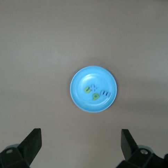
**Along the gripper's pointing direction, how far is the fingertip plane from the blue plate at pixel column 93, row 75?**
17.1 in

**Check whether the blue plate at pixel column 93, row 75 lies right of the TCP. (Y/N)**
Y

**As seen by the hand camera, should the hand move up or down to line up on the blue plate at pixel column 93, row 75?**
up

